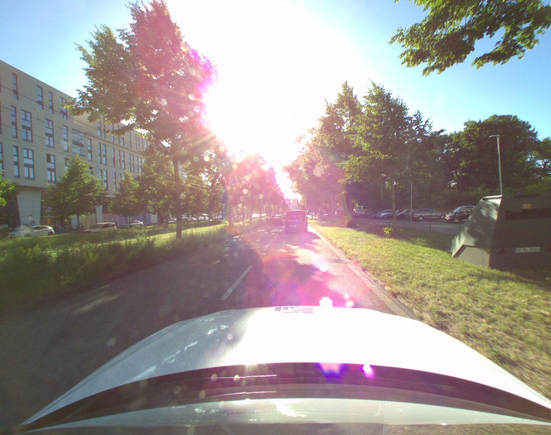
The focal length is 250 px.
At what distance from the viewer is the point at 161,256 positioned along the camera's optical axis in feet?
28.8

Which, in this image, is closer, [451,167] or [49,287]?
[49,287]

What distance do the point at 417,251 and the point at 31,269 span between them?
31.6 ft

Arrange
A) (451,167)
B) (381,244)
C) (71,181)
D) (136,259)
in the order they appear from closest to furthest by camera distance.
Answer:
(136,259) → (381,244) → (71,181) → (451,167)

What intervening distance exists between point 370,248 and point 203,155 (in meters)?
9.75

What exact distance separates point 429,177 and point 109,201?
217ft

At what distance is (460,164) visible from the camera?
6496cm

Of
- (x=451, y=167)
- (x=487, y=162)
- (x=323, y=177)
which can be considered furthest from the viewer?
(x=451, y=167)

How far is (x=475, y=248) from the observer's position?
5.80 metres

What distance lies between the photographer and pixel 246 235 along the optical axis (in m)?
18.5

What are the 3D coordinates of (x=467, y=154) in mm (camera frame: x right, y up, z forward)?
(46761, 15188, 56937)

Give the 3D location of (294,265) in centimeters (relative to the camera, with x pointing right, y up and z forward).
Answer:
(58, -139, 727)

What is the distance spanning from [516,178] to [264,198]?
190 feet

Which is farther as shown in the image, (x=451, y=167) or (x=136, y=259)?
(x=451, y=167)

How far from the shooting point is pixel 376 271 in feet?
19.2

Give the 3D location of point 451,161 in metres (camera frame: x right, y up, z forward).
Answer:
(49.22, 15.33, 65.70)

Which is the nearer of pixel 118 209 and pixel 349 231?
pixel 349 231

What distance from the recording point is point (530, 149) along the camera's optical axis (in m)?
48.4

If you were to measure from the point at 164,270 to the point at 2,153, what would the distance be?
4612cm

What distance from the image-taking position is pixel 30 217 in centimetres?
4187

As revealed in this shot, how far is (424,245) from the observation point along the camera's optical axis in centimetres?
901

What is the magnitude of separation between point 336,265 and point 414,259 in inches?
85.6

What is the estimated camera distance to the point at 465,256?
20.6 feet
